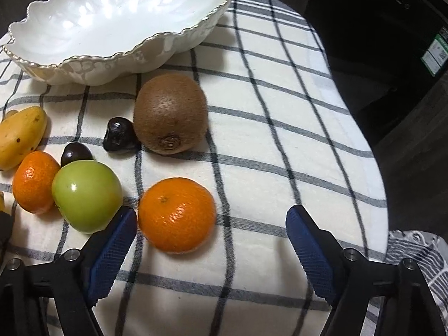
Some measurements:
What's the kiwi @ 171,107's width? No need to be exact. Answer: Approximately 2 inches.
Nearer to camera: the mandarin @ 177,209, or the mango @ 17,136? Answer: The mandarin.
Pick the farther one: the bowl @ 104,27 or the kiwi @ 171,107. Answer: The bowl.
